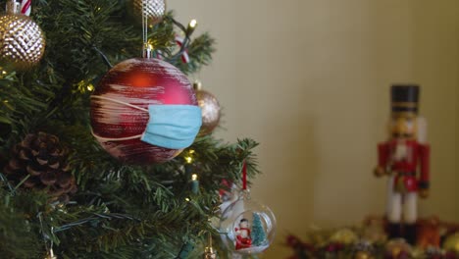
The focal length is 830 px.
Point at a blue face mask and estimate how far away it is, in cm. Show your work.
Location: (173, 126)
Edge pixels: (143, 132), (201, 119)
Apparent size = sqrt((201 - 143)^2 + (132 - 119)^2) = 59 px
True size ≈ 5.5 cm
Distance from the camera = focal length * true size / apparent size = 830 * 5.5 / 59 = 77.4 cm
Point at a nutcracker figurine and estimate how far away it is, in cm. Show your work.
Location: (404, 162)
Edge pixels: (402, 236), (406, 85)
Apparent size = sqrt((406 - 402)^2 + (236 - 85)^2) = 151 px
True size ≈ 30.5 cm
Distance from the camera = focal length * true size / apparent size = 830 * 30.5 / 151 = 167.6 cm
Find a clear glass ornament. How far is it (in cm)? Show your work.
Location: (247, 226)
Edge pixels: (242, 190), (251, 253)
Apparent size = sqrt((251 - 242)^2 + (253 - 190)^2) = 64 px
True size ≈ 6.8 cm
Distance from the camera = focal length * true size / apparent size = 830 * 6.8 / 64 = 88.2 cm
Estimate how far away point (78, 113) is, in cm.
92.1
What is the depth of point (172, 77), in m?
0.776
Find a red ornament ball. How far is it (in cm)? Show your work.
Location: (127, 102)
Edge pixels: (111, 154), (161, 60)
Apparent size = sqrt((161 - 111)^2 + (154 - 60)^2) = 106 px
True size ≈ 9.9 cm
Distance from the camera = focal length * true size / apparent size = 830 * 9.9 / 106 = 77.5 cm
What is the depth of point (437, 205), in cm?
193.2
